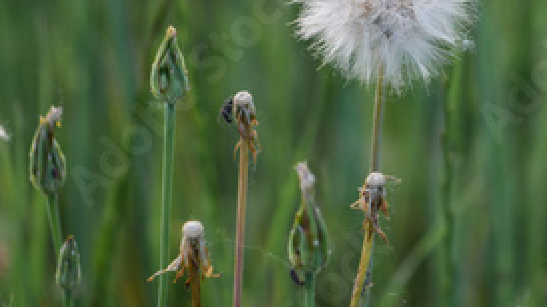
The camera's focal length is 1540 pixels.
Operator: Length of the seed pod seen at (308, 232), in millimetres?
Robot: Roughly 26 millimetres.
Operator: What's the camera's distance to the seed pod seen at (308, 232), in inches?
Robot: I'd estimate 13.1 inches.
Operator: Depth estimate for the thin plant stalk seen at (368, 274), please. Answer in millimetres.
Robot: Roughly 365 millimetres.
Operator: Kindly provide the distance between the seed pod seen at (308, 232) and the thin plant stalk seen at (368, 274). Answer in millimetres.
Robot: ~39 millimetres
